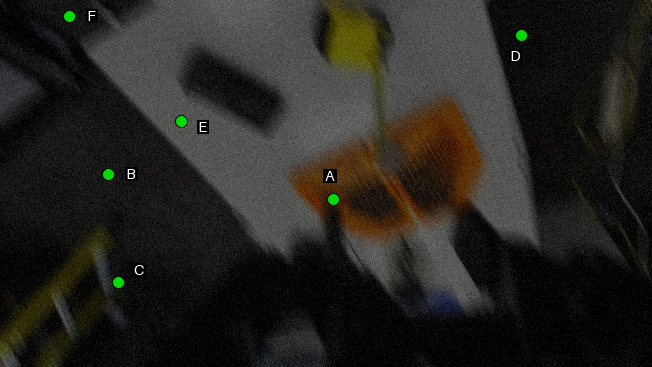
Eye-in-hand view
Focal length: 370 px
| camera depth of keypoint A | 0.60 m. |
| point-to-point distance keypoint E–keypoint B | 1.77 m. |
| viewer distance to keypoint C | 2.43 m. |
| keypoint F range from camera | 1.46 m. |
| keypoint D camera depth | 1.43 m. |
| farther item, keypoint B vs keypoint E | Keypoint B. |
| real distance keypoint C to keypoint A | 2.36 m. |
